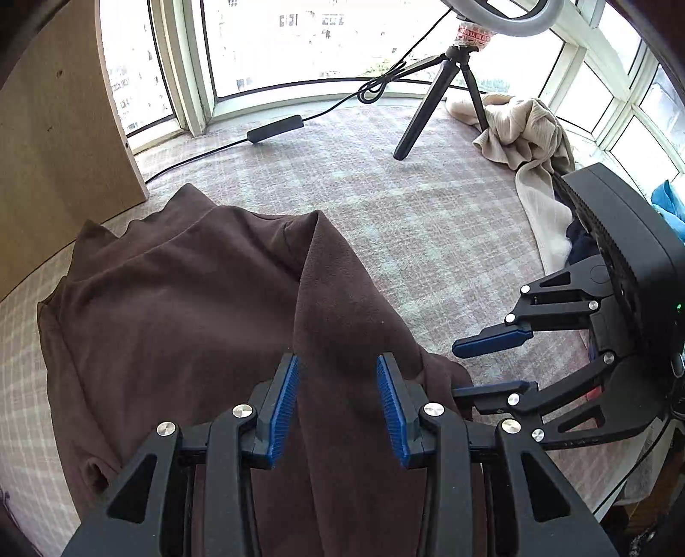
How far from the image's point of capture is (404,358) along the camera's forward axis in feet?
0.50

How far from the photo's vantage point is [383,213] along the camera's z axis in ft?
0.77

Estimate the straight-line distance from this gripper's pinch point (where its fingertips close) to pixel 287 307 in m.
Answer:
0.06

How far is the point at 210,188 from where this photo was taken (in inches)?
9.55

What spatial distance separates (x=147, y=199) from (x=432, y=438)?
0.34m

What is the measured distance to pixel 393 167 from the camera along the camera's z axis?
0.878 ft

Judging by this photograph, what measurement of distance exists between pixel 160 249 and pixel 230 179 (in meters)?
0.11

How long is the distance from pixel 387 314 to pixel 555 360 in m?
0.19

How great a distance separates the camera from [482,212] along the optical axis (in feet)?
0.82

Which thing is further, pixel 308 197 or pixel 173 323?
pixel 308 197

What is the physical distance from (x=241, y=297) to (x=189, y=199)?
0.13 meters

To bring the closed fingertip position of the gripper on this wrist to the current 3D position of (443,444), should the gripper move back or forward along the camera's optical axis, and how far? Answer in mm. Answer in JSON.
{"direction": "back", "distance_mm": 71}

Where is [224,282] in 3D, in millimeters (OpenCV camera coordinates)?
(-84, -2, 183)

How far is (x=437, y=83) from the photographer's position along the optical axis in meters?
0.23

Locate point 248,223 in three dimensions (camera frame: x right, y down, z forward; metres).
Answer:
(-0.073, -0.052, 0.203)

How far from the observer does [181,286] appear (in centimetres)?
17.9

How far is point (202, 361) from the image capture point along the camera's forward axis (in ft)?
0.49

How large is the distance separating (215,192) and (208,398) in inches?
7.89

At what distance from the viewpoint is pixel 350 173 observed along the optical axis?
25.6 cm

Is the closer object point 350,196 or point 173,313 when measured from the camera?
point 173,313

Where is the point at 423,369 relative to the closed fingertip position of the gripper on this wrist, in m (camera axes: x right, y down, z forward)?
(0.054, 0.017, 0.023)

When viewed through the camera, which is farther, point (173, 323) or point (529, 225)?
point (529, 225)

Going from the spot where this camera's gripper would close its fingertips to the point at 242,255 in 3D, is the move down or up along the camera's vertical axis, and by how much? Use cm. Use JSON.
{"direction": "up", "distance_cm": 5.8}

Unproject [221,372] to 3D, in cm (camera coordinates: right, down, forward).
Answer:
(-7.5, 5.6, 15.1)

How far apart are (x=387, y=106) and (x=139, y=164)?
1.263 ft
